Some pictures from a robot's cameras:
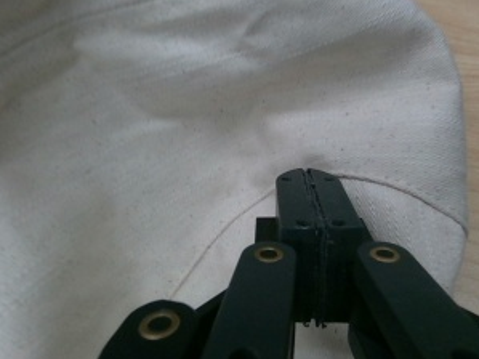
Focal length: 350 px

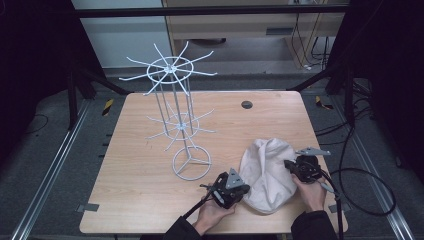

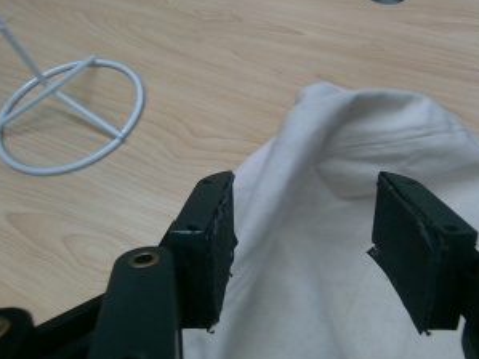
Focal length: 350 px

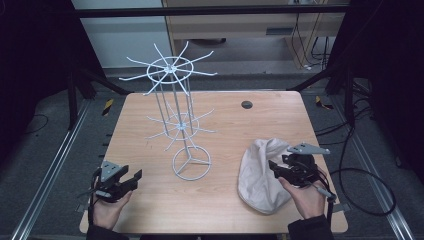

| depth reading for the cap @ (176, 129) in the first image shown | 0.153 metres. |
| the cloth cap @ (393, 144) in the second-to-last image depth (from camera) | 0.188 metres. |
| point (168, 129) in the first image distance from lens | 0.153 metres. |
